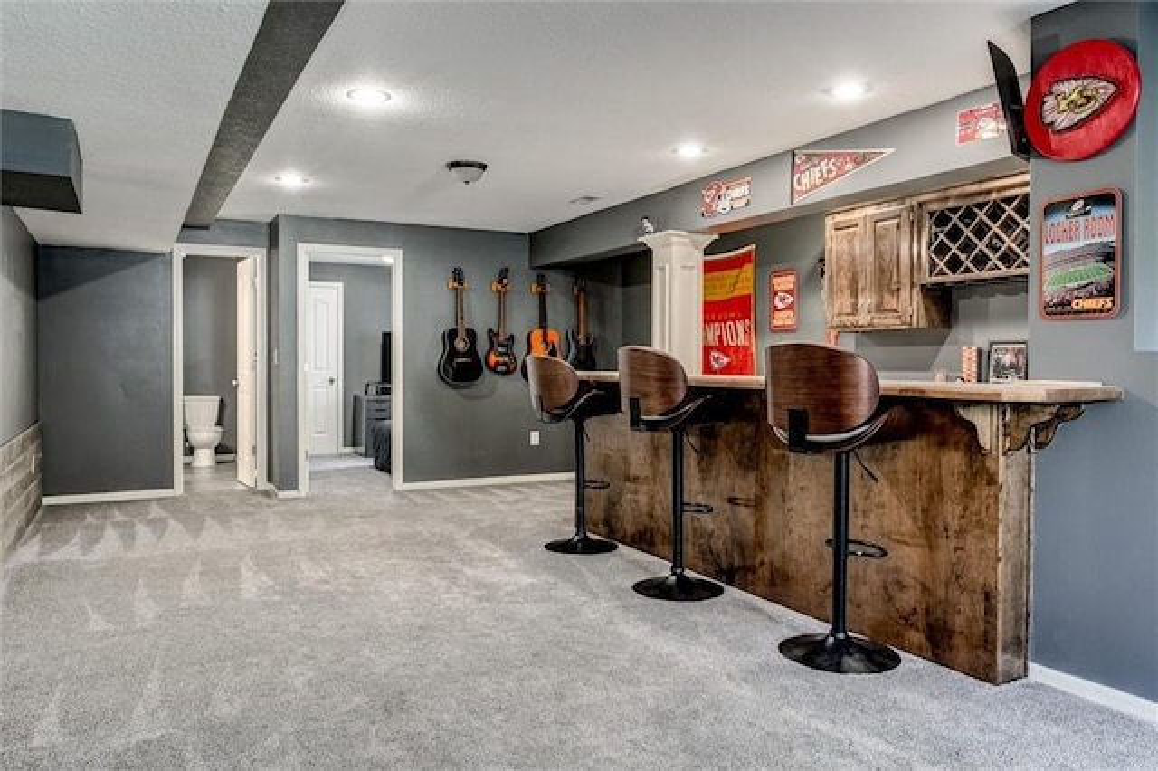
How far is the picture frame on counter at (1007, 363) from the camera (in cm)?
451.2
